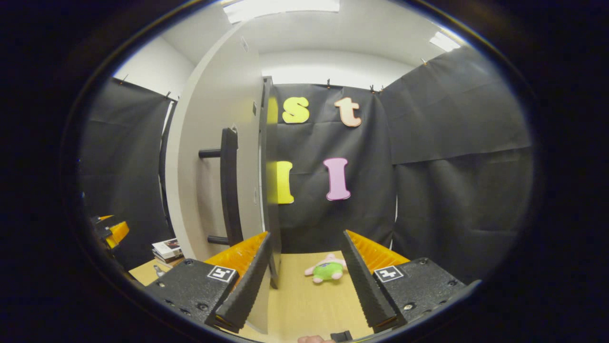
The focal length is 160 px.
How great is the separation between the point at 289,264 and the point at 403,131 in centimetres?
116.5

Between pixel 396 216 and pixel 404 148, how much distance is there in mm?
553

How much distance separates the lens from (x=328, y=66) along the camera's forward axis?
1.011 metres

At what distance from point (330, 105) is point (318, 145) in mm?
368

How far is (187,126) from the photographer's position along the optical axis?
140 millimetres

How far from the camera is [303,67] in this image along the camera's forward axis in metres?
1.016

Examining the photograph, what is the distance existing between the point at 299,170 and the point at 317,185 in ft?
0.517

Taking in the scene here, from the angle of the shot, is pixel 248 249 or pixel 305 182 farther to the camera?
pixel 305 182

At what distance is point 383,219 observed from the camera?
37.28 inches

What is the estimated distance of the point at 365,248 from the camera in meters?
0.109

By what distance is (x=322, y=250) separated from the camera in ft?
3.165

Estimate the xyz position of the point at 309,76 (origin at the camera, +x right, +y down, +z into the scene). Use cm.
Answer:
(2.9, -91.3, 100.7)

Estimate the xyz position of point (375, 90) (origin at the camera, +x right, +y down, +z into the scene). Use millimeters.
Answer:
(579, -789, 978)

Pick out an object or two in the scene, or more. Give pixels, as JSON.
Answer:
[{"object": "plush toy", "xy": [327, 269]}, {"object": "door", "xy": [214, 157]}]

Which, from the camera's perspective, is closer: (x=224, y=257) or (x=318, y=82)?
(x=224, y=257)

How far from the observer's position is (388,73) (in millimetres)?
976

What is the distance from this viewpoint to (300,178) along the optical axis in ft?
3.183
